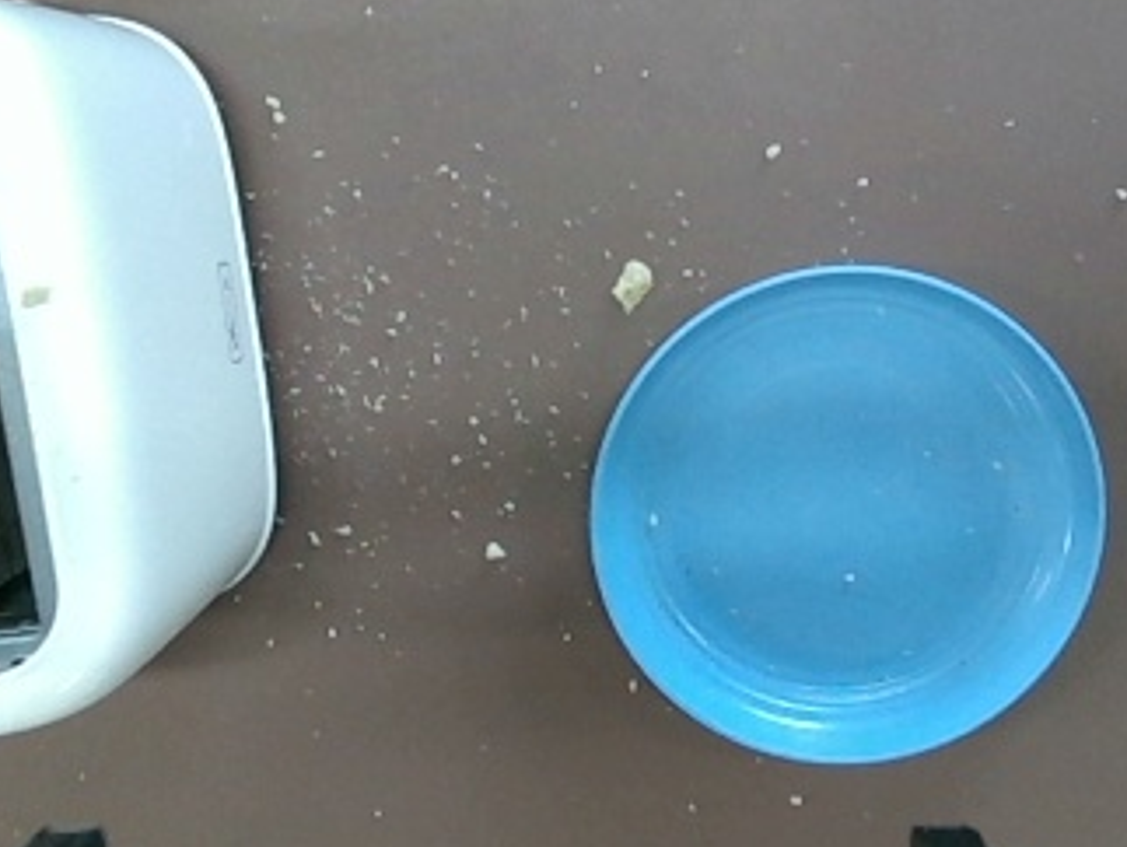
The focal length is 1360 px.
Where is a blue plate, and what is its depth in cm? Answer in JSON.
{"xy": [848, 505], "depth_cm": 54.3}
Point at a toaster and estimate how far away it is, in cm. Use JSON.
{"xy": [8, 187], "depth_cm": 37.7}
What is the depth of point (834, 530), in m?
0.545
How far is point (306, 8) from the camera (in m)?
0.527
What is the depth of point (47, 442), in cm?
38.4
